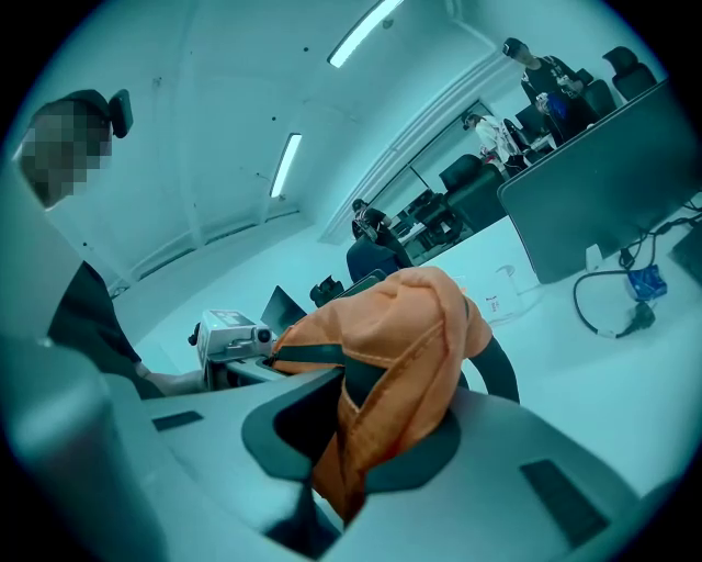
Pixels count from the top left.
### Pixel [214, 224] and pixel [498, 232]: which is further from the camera?
Pixel [214, 224].

### How far back from the lens is pixel [387, 144]?
2.07 metres.

### Tell me the distance between pixel [467, 277] and pixel [247, 296].
3.02 metres.

### What's the depth to pixel [247, 296]?
2.56 metres.

### Is pixel [215, 292] more than 1 metre from where the picture was taken?
Yes.

